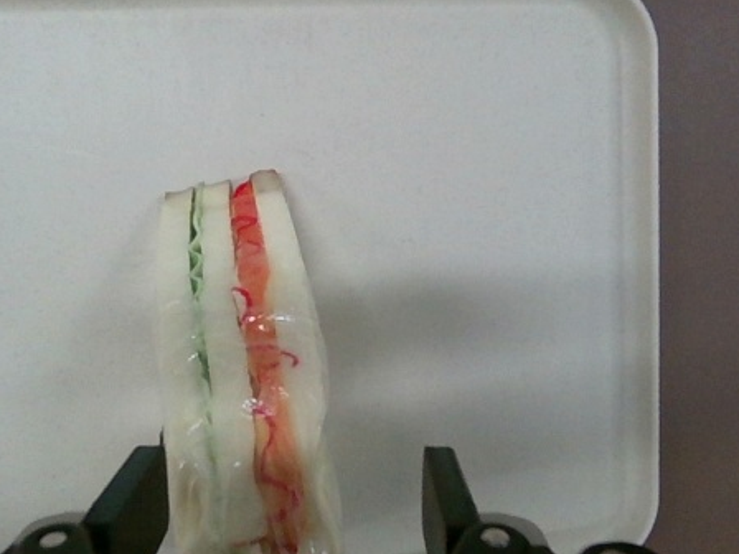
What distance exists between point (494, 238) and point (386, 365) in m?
0.072

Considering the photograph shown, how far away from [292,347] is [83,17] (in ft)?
0.497

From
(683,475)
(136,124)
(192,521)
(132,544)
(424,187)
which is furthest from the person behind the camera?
(683,475)

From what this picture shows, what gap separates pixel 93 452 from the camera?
255 millimetres

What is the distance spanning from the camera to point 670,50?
0.287 meters

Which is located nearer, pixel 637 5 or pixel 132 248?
pixel 132 248

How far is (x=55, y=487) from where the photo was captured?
0.253 m

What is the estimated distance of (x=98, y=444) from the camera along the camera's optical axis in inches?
10.03

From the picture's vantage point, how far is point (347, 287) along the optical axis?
26.8 centimetres

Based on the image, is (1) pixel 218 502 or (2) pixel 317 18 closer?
(1) pixel 218 502

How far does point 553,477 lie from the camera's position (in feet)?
0.978

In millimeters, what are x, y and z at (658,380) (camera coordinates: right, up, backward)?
(131, -47, -295)

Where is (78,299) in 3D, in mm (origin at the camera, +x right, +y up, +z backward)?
(-115, -9, -247)

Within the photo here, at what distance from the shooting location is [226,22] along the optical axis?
0.807 ft

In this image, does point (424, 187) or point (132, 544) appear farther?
point (424, 187)

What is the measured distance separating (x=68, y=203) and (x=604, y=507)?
0.272 meters

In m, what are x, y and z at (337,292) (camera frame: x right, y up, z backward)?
(-0.014, -0.006, -0.267)

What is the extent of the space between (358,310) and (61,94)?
5.66 inches

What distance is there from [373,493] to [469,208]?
131 mm

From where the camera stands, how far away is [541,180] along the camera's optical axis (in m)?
0.280

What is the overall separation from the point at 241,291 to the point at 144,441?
96 mm

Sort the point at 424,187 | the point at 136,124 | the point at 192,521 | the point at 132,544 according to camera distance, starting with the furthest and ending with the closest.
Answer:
the point at 424,187
the point at 136,124
the point at 192,521
the point at 132,544

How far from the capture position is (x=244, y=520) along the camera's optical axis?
0.166 metres
